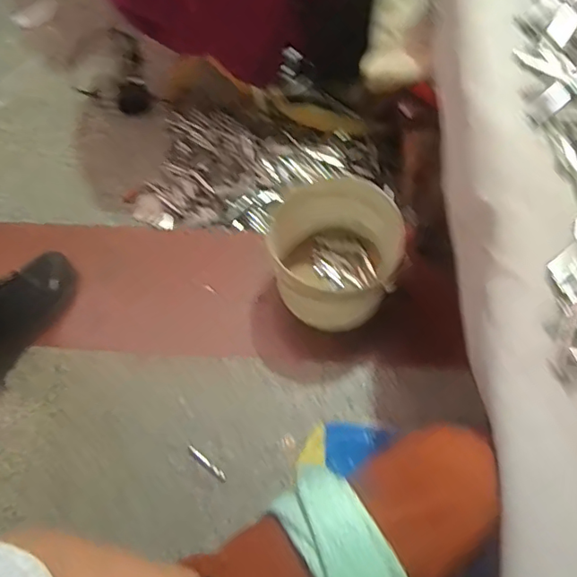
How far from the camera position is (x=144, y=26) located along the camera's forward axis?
115.9cm

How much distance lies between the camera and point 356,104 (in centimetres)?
122.3

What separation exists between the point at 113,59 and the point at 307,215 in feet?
2.822

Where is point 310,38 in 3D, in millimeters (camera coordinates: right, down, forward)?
(47, -534, 1148)

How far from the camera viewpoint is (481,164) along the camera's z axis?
57.9 cm

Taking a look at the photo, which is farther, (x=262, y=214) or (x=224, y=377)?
(x=262, y=214)

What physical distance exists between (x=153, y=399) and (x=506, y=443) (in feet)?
2.153

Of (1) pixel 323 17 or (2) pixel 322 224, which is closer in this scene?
(2) pixel 322 224

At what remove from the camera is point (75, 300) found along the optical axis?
1024mm

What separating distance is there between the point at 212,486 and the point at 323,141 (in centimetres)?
80.5

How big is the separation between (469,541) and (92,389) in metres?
0.733

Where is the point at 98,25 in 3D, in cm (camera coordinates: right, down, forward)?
(-55.5, -76.6, 156.7)

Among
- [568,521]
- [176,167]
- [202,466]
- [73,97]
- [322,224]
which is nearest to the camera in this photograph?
[568,521]

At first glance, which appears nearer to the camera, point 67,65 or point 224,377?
point 224,377

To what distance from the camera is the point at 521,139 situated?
0.568m

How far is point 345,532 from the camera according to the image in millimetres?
423

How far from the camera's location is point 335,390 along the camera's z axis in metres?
0.926

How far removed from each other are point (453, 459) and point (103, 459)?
67.1cm

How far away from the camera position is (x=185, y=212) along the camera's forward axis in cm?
124.5

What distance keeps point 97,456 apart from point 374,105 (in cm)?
91.2

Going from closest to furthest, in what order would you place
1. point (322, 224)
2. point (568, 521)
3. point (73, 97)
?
point (568, 521)
point (322, 224)
point (73, 97)

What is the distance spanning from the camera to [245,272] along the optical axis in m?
1.008

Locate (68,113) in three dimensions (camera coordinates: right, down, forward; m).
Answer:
(-0.595, -0.474, 1.455)
